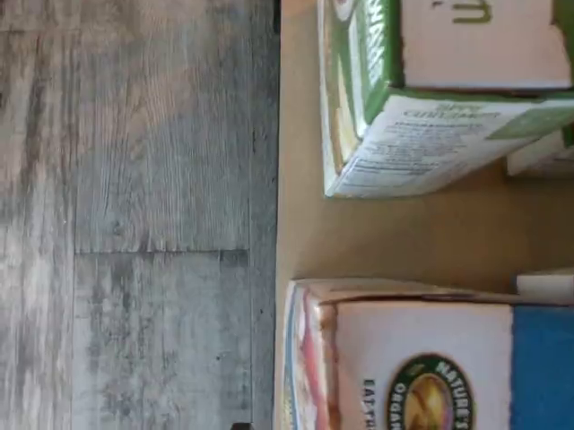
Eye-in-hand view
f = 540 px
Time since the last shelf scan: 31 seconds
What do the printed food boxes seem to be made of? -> thin cardboard
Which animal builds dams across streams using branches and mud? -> a beaver
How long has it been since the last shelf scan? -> 31 seconds
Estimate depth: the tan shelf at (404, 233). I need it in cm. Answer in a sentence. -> I'd say 32.9 centimeters.
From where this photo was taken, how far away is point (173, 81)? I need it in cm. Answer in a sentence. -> Its depth is about 42.5 centimeters.
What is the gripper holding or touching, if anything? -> nothing that can be seen
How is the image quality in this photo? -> The photo is a bit soft and grainy, but the main objects are easy to make out.
